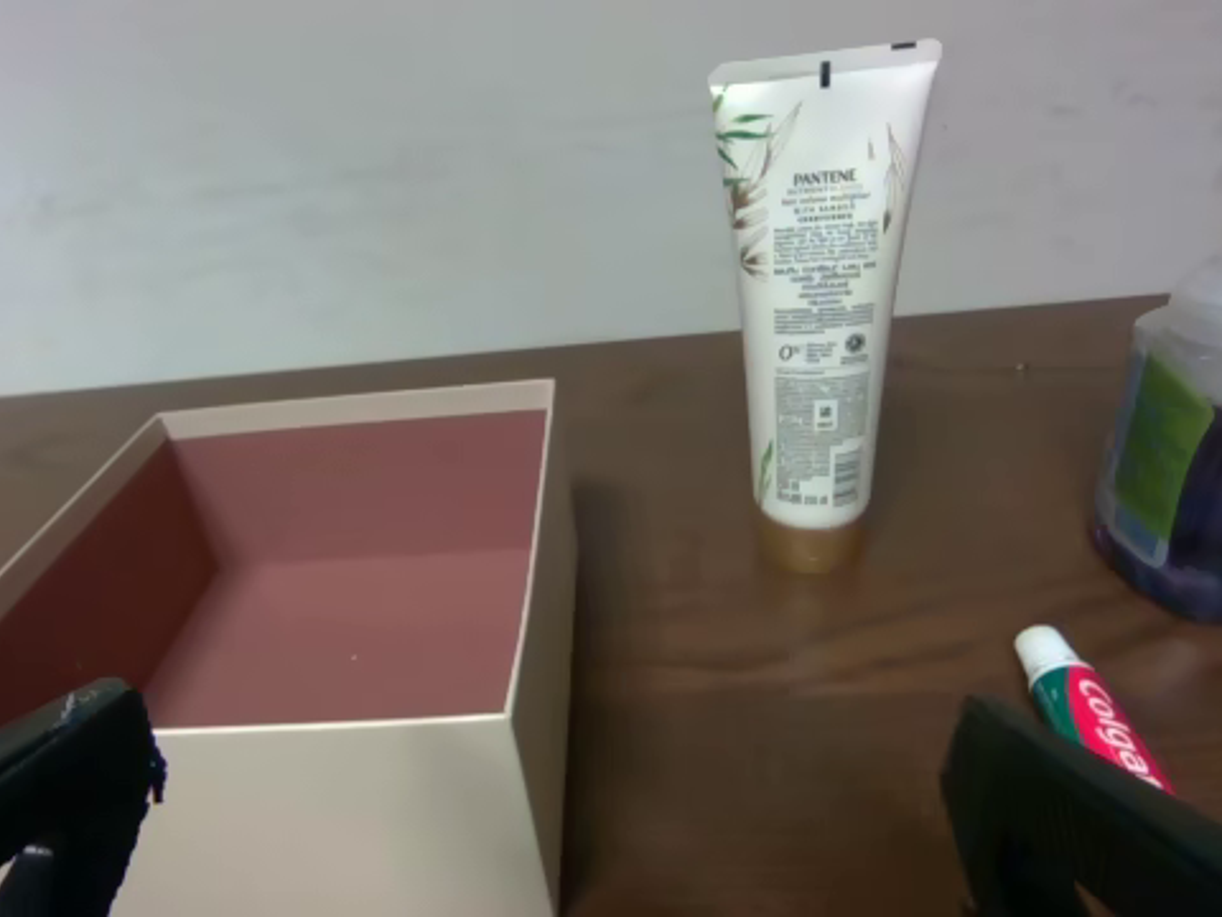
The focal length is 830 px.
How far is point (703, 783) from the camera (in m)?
0.283
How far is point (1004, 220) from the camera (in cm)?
55.9
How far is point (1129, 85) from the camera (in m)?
0.511
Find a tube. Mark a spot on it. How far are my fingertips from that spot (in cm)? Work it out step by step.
Where the fingertips would meet: at (535, 758), depth ≈ 9.5 cm
Tube: at (818, 113), depth ≈ 29.0 cm
Ahead = object depth - fingertip depth = 29.0 - 9.5 = 19.5 cm
Right of the fingertips ≈ 9.9 cm
Down from the fingertips ≈ -15.5 cm
Distance = √(ahead² + right² + down²) = √(19.5² + 9.9² + (-15.5)²) = 26.8 cm
